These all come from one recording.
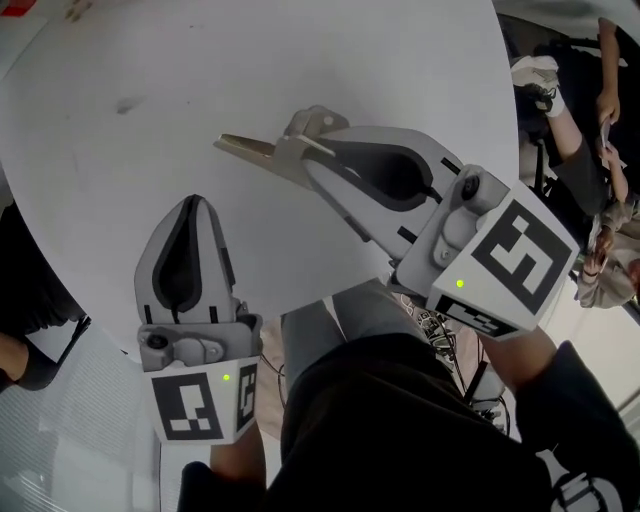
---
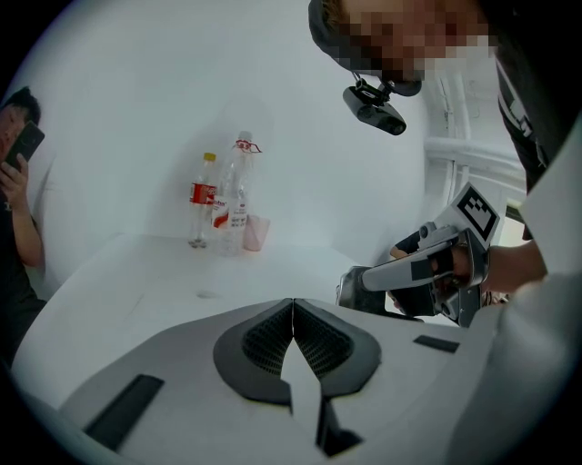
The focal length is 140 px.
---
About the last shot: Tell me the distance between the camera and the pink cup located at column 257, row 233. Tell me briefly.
Approximately 39.5cm.
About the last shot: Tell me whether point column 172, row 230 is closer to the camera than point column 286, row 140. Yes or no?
yes
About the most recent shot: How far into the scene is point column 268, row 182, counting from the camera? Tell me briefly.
About 39.5cm from the camera.
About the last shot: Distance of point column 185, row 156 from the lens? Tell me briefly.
About 27.3cm from the camera.
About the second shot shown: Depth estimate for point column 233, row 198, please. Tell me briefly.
Depth: 29.9cm.
